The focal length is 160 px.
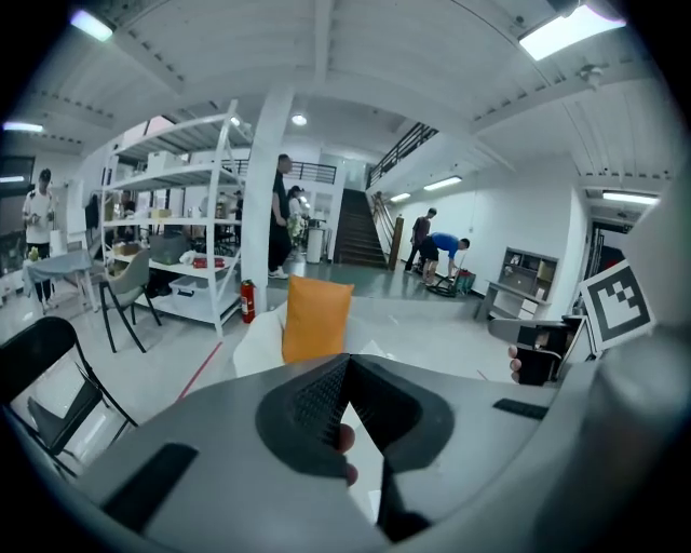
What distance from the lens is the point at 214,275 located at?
1.087 m

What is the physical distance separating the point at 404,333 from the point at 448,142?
9.829 feet

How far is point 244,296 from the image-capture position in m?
1.436

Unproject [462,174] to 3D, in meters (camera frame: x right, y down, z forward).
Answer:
(2.614, -2.277, 2.928)

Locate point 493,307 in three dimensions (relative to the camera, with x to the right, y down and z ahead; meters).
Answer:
(2.440, 0.559, 2.165)

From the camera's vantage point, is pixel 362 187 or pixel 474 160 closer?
pixel 474 160

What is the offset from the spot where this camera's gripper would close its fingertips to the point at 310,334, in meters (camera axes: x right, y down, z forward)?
(-0.214, 0.278, 0.741)

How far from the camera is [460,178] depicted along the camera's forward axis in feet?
8.564

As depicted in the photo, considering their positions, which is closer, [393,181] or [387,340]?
[387,340]

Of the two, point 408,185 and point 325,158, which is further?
point 325,158

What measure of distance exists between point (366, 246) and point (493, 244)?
2.917 meters

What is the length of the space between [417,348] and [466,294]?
2007mm

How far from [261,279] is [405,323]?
181.5cm

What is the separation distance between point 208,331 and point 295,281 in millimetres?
1196

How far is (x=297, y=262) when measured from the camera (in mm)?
3169

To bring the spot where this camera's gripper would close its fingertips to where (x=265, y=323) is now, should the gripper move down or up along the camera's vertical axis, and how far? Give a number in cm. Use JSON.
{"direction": "down", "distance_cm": 23.2}

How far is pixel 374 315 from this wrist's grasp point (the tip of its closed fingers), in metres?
2.031

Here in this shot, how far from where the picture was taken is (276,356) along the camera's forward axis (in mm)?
802

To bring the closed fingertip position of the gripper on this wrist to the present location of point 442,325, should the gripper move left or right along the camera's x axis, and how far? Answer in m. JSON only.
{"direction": "right", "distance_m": 1.310}

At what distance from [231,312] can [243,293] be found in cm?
26.3

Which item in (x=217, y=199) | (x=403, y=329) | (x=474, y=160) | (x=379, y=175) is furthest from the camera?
(x=379, y=175)

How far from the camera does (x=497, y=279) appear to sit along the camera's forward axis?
2285 millimetres

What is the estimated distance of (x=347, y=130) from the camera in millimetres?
5505

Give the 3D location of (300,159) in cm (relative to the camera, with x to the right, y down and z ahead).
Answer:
(-203.3, -493.4, 602.0)

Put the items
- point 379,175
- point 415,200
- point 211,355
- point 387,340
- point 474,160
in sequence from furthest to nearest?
point 379,175 → point 415,200 → point 474,160 → point 387,340 → point 211,355

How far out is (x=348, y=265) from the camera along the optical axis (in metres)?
3.625

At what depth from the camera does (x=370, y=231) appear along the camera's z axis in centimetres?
486.3
